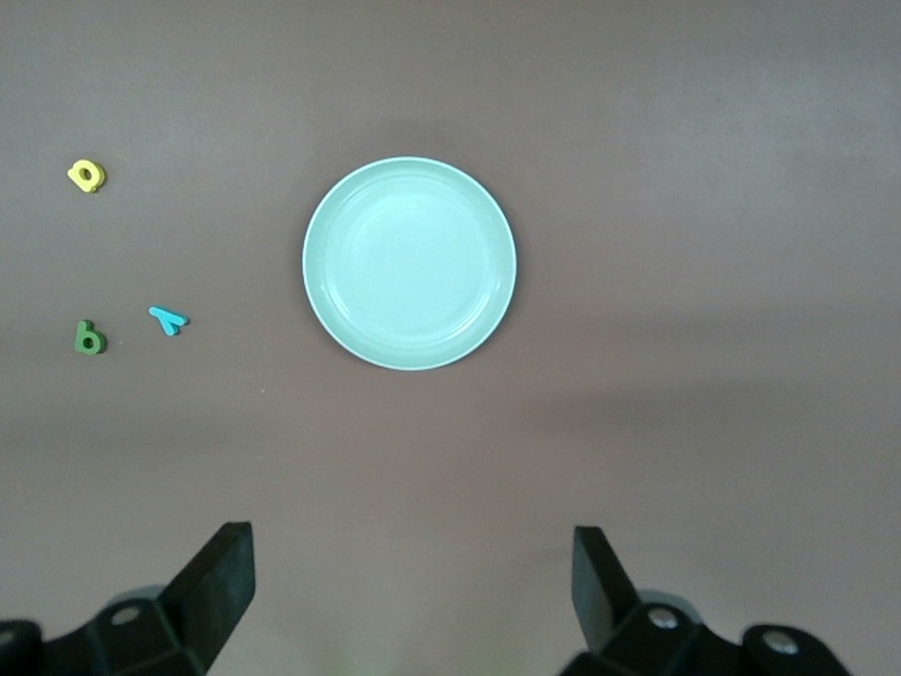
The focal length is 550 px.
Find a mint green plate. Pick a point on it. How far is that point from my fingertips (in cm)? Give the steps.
Where the fingertips would meet: pixel (418, 538), depth: about 16.4 cm
Mint green plate: pixel (408, 245), depth: about 52.4 cm
Ahead = object depth - fingertip depth = 52.4 - 16.4 = 36.0 cm
Right of the fingertips: about -3.3 cm
Down from the fingertips: about -15.0 cm
Distance = sqrt(ahead^2 + right^2 + down^2) = sqrt(36.0^2 + (-3.3)^2 + (-15.0)^2) = 39.1 cm
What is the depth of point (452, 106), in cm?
49.9
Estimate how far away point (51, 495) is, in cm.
57.9
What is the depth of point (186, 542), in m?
0.597
